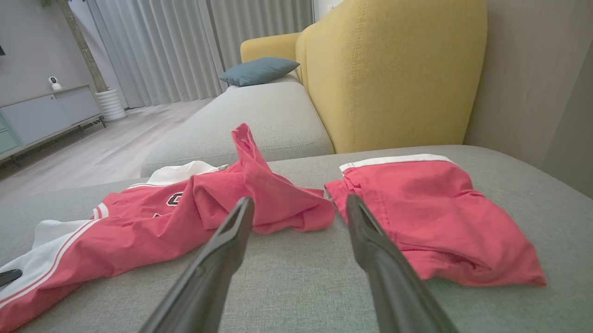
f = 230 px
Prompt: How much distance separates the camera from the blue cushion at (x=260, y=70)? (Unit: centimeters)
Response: about 156.7 cm

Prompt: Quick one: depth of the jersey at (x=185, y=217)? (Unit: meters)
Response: about 0.226 m

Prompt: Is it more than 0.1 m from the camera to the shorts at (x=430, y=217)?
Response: yes

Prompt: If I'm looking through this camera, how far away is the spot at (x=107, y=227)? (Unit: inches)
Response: about 9.3 in

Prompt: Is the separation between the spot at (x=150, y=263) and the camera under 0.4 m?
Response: yes

